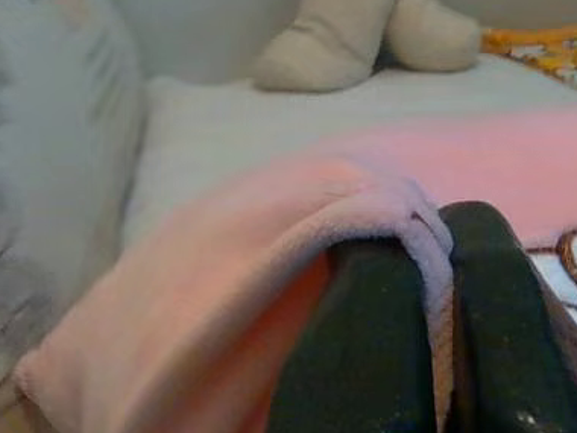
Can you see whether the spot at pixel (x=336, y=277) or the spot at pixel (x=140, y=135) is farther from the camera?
Looks like the spot at pixel (x=140, y=135).
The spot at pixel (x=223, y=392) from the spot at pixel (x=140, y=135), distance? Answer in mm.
It's about 874 millimetres.
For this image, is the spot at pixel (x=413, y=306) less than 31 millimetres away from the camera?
No
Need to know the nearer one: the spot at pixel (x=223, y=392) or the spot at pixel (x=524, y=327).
Should be the spot at pixel (x=524, y=327).
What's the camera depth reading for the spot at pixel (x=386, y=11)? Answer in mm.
1162 millimetres from the camera.
